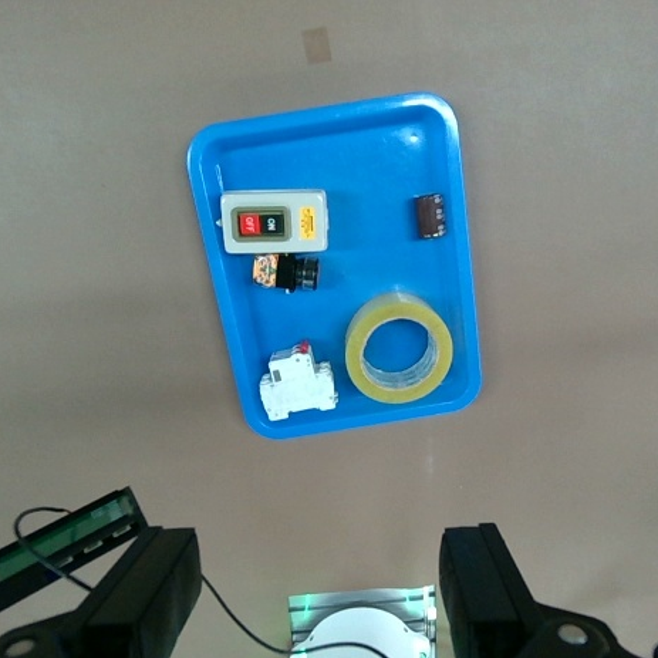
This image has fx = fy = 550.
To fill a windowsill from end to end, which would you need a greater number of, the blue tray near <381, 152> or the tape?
The tape
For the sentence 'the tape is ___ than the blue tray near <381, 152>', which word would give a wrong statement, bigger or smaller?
Bigger
